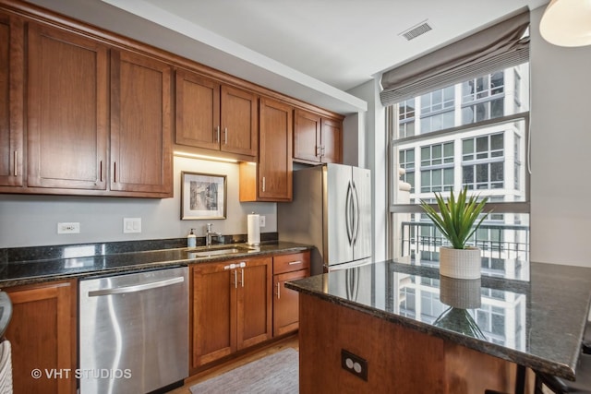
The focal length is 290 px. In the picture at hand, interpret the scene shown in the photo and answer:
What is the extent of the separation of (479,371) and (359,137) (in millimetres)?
2895

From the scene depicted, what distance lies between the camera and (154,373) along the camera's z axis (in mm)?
1936

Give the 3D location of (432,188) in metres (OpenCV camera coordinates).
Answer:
(1.57, -0.10, 3.33)

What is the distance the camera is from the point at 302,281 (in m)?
1.33

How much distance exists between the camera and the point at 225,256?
227 centimetres

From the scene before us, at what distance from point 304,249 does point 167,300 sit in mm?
1332

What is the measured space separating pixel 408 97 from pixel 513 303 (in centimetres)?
279

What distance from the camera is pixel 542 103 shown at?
235cm

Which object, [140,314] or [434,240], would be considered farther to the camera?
[434,240]

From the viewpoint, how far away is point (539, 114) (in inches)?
92.8

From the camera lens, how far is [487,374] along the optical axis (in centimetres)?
107

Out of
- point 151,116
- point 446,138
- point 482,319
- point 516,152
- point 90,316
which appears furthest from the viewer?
point 446,138

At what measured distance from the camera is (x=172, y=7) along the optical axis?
86.5 inches

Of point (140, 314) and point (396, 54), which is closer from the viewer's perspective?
point (140, 314)

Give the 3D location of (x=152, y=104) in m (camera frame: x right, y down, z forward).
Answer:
(-1.10, -0.71, 2.24)

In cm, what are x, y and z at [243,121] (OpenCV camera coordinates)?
(-50, -73, 279)

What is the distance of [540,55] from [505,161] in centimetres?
90

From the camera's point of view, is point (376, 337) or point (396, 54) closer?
point (376, 337)

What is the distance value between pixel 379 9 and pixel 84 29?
2.11m

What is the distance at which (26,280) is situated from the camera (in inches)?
58.6

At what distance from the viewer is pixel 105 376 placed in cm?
175

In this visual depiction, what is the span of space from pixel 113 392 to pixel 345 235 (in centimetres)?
221

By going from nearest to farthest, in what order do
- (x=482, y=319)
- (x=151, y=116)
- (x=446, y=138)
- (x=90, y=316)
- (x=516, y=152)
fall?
(x=482, y=319) → (x=90, y=316) → (x=151, y=116) → (x=516, y=152) → (x=446, y=138)
